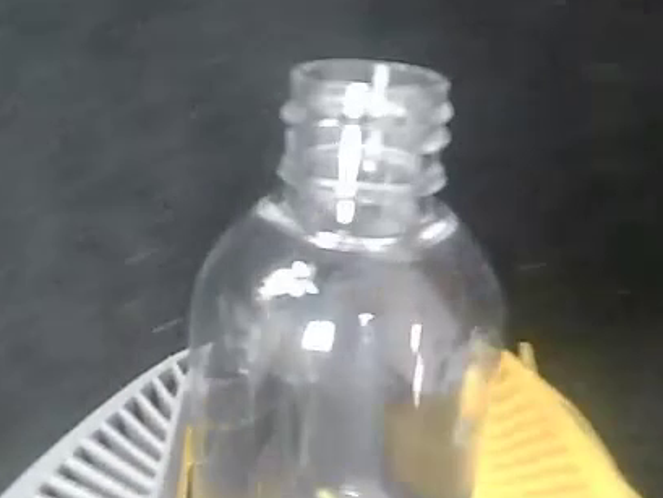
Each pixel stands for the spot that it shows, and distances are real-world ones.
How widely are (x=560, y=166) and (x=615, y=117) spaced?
0.41 inches

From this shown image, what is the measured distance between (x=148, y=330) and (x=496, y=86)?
0.070m

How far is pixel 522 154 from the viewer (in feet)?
0.378

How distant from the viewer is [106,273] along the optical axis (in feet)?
0.403

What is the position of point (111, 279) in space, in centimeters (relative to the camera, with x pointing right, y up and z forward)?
(-3.7, -0.5, 12.3)

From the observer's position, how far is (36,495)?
0.091 metres

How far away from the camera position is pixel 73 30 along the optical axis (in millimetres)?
108

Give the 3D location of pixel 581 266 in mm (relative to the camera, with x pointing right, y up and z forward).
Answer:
(41, -3, 122)

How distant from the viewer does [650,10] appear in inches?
4.24

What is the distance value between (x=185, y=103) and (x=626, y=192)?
0.070 metres

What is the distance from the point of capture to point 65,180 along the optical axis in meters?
0.117

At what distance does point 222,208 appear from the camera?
0.118 m

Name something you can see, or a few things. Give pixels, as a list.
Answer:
- clear bottle [341, 292]

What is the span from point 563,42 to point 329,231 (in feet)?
0.143

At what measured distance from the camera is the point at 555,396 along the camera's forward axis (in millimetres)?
110
